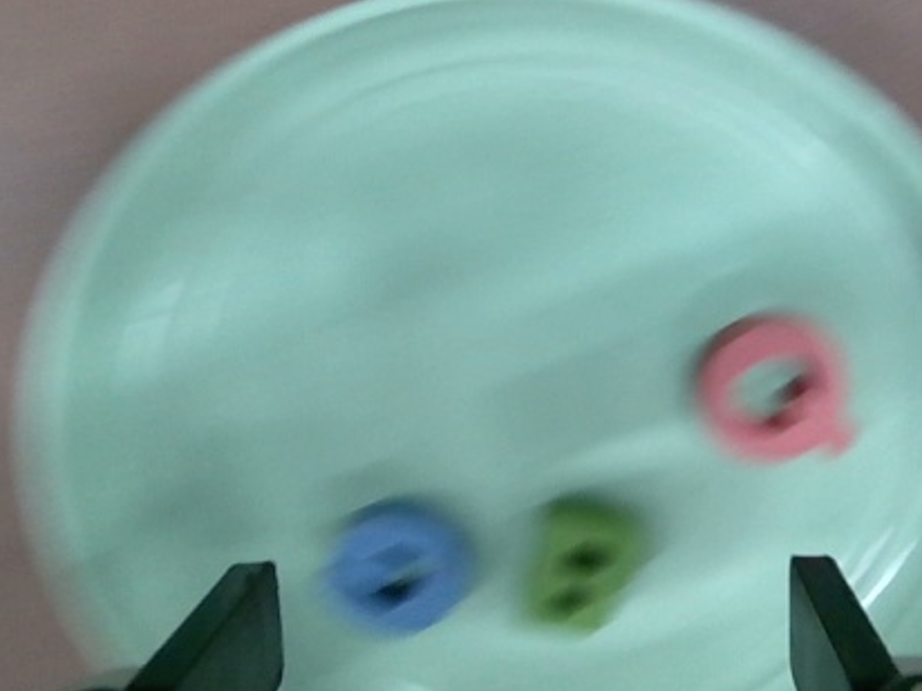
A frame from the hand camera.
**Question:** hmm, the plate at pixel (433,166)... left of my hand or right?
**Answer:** left

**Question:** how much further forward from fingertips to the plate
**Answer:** 2.3 centimeters

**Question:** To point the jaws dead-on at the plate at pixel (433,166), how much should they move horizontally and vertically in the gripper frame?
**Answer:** 2.1 centimeters to the left, 7.6 centimeters up

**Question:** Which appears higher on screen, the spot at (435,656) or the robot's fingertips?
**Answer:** the robot's fingertips

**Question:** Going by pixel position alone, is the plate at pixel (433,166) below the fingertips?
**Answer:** no

